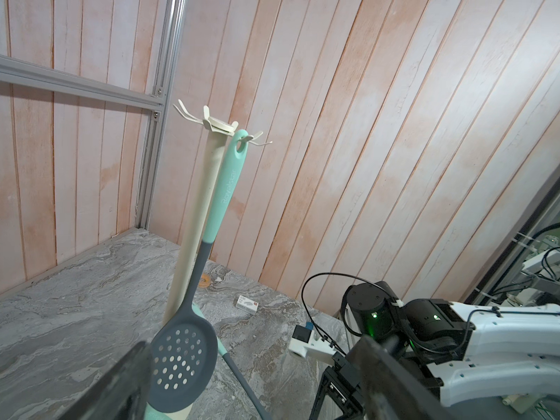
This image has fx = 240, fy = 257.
(1) Of the two, the spot at pixel (92, 330) and the spot at pixel (137, 261), which one is farther back?
Solution: spot at pixel (137, 261)
(2) Report the depth value at the spot at pixel (253, 232). (in mm) A rough figure will do. Just the number.
Solution: 755
(3) Less than 200 mm from the camera: is that where the spot at pixel (287, 339) is? Yes or no?
Solution: no
(4) Estimate the distance that separates the spot at pixel (9, 66) and the spot at pixel (287, 339). (in mm) A rough figure will do. Just the number.
Solution: 681
